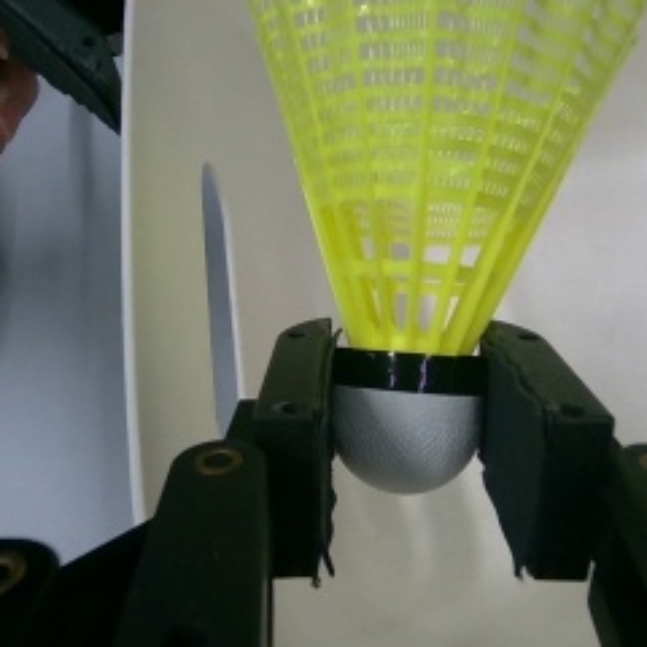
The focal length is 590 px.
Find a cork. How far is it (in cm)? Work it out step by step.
Position in the image: (405, 438)
Opposite edges: (400, 493), (408, 393)
Apparent span = √((408 − 400)² + (493 − 393)²) = 100 px
True span ≈ 1.5 cm
Distance from the camera = focal length × true span / apparent span = 590 × 1.5 / 100 = 8.8 cm
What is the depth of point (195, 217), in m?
0.144
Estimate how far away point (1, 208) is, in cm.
29.7
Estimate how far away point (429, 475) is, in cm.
8.8
